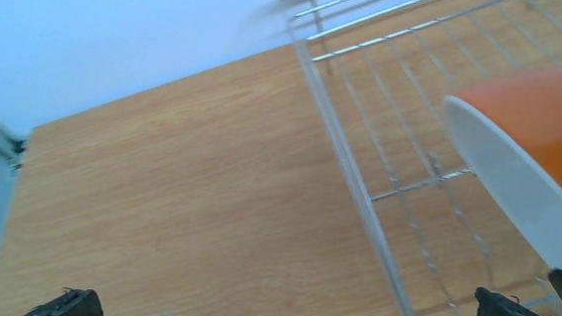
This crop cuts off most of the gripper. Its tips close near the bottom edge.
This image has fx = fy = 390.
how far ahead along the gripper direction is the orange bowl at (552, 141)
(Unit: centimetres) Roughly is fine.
About 3 cm along the axis.
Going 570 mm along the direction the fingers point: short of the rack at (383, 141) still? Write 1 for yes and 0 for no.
0
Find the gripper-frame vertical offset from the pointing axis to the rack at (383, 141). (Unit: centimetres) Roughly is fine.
Shift 6 cm down.
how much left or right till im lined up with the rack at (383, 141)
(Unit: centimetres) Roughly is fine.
Estimate: 9 cm right.
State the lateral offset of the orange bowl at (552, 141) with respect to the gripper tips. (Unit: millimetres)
Just about 73 mm right.
